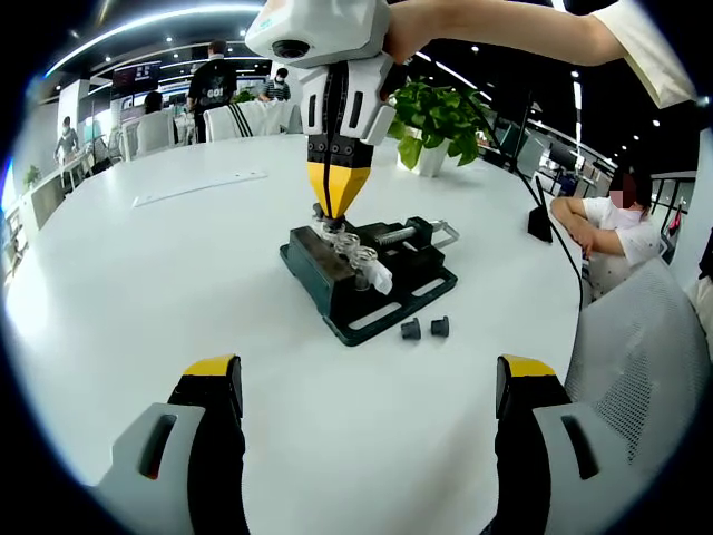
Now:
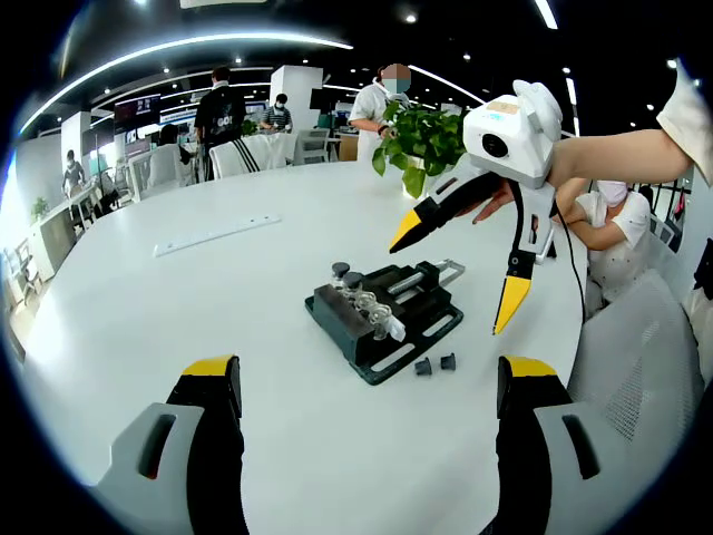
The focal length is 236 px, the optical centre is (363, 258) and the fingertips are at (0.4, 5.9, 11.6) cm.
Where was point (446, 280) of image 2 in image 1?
[439, 244]
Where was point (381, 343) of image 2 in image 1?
[362, 296]
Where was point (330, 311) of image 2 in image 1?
[306, 255]
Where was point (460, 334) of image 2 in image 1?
[454, 300]
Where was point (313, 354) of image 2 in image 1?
[283, 306]
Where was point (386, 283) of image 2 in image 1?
[372, 233]
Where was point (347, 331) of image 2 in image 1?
[322, 276]
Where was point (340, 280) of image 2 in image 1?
[320, 221]
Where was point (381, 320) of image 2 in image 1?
[364, 264]
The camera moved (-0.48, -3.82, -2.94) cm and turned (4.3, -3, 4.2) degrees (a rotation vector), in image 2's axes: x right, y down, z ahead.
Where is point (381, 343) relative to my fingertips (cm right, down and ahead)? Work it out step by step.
In image 1: (362, 296)
Lens distortion: too large to triangulate
Estimated depth ≈ 22.4 cm
Right of the camera ≈ 1.8 cm
Down from the camera ≈ 8.4 cm
Offset = (right, down, depth) − fingertips = (1.8, 8.4, 22.4) − (0.4, 5.9, 11.6) = (1.4, 2.5, 10.8) cm
Would closing now pinch that exact spot? no
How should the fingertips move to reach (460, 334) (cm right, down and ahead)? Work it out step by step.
In image 1: (454, 300)
Lens distortion: too large to triangulate
Estimated depth ≈ 25.9 cm
Right of the camera ≈ 11.7 cm
Down from the camera ≈ 9.2 cm
Offset = (right, down, depth) − fingertips = (11.7, 9.2, 25.9) − (0.4, 5.9, 11.6) = (11.3, 3.3, 14.3) cm
Would closing now pinch that exact spot? no
